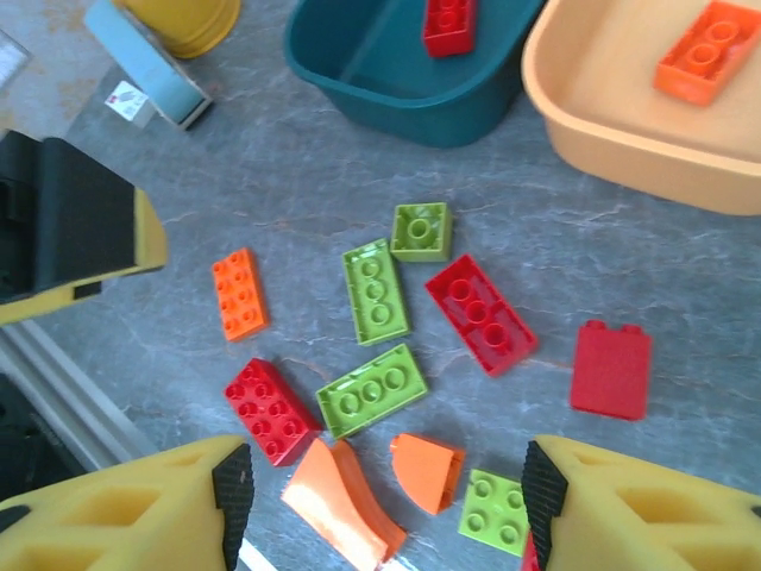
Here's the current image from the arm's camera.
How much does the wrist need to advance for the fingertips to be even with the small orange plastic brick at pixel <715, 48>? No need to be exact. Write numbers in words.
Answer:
two hundred eight millimetres
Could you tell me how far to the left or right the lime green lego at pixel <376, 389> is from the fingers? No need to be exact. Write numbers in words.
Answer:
six millimetres to the left
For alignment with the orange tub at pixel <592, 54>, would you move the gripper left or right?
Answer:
right
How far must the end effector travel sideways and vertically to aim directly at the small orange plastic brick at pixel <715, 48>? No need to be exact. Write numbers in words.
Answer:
one hundred seventy-six millimetres to the right, seventy-seven millimetres up
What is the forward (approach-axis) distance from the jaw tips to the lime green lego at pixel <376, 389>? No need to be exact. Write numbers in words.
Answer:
one hundred fifty-three millimetres
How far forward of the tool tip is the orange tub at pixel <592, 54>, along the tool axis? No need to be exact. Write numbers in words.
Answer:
two hundred sixty millimetres
